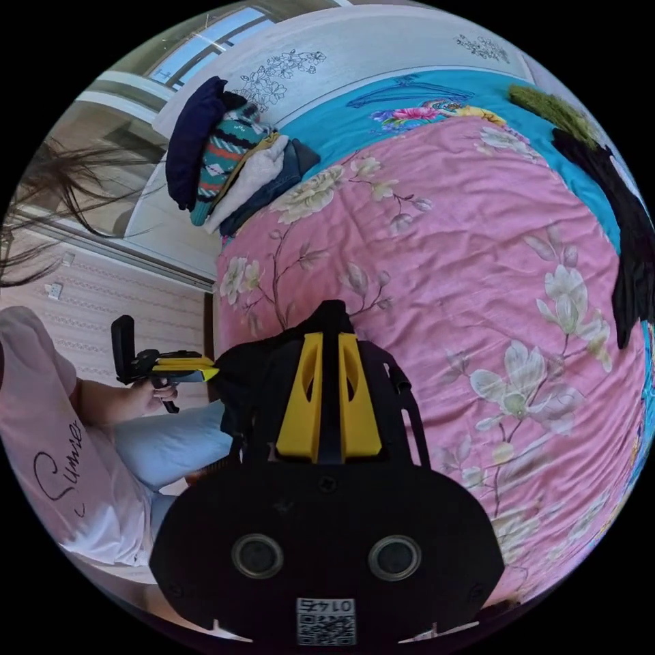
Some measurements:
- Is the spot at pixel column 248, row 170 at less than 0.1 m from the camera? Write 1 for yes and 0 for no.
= 0
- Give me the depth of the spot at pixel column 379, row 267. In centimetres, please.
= 27.1
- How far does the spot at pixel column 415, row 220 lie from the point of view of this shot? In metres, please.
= 0.251
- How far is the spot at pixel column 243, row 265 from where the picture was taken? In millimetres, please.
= 428
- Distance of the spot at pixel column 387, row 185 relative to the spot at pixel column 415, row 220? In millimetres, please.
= 105
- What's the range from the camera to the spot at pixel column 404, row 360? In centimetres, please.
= 23.9
